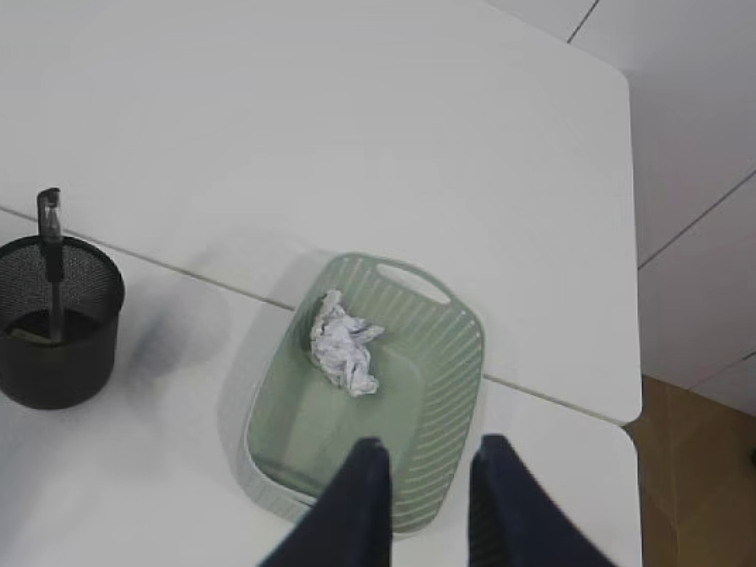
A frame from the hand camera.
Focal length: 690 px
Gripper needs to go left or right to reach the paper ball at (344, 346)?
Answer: I'm going with left.
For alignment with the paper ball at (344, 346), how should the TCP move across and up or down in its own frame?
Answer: Move 2.4 in left and 7.2 in down.
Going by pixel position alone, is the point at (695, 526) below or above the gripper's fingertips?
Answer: In the image, the point at (695, 526) is below the gripper's fingertips.
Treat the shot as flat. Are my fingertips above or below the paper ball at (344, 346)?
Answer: In the shot, the fingertips are below the paper ball at (344, 346).
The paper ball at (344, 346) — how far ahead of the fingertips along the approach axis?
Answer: 15.7 in.
